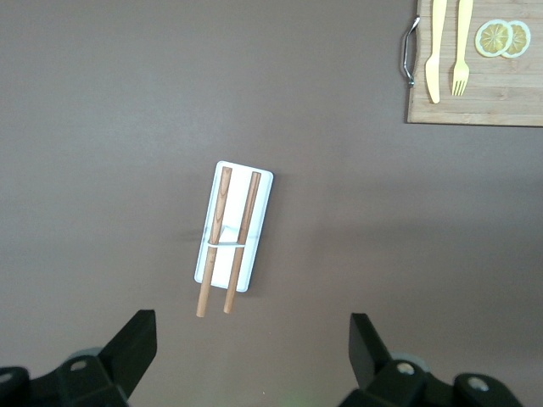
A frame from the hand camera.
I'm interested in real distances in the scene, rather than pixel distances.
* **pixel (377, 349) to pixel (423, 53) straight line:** 584 millimetres
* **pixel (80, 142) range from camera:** 596 millimetres
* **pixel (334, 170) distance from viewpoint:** 605 millimetres
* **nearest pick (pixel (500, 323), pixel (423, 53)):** pixel (423, 53)
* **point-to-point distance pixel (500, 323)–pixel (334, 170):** 460 millimetres
